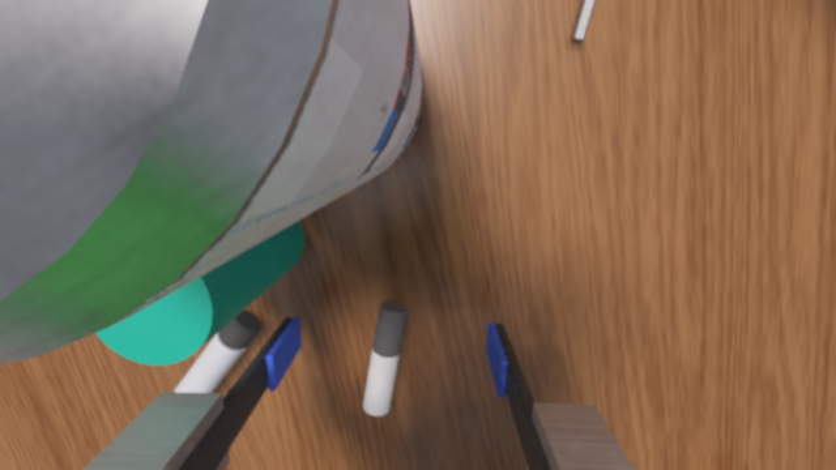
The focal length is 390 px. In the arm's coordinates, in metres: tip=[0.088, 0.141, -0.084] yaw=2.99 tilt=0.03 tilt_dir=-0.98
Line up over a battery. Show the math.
Battery: pixel (384, 357)
Spot straight below the gripper: (395, 326)
Offset right in the image ≈ -0.004 m
Offset up in the image ≈ -0.013 m
Image right, in the arm's axes = (cos(yaw), sin(yaw)) = (cos(2.99), sin(2.99)) = (-0.989, 0.151)
Image up, in the arm's axes = (-sin(yaw), cos(yaw)) = (-0.151, -0.989)
Move = offset right × image right + offset up × image up = -0.004 × (-0.989, 0.151) + (-0.013) × (-0.151, -0.989) = (0.006, 0.012) m
Goal = tip + move = (0.088, 0.141) + (0.006, 0.012) = (0.094, 0.153) m
Length of the move = √(0.006² + 0.012²) = 0.013 m
Lined up before the move (within 0.02 m)? 0.013 < 0.02, so yes
